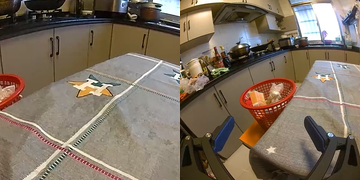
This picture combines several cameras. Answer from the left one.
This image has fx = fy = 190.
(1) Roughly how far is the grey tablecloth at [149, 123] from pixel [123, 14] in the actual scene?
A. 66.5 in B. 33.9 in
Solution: A
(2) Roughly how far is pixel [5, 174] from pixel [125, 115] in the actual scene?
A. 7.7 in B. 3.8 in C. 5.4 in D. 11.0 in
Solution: A
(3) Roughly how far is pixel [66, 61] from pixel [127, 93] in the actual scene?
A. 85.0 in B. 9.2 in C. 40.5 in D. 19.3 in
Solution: C
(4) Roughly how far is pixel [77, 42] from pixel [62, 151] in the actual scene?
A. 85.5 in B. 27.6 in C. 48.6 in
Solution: C
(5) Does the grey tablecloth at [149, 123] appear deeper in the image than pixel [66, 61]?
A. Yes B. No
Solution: B
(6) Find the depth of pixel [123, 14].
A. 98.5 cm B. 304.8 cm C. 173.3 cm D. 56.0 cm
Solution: C
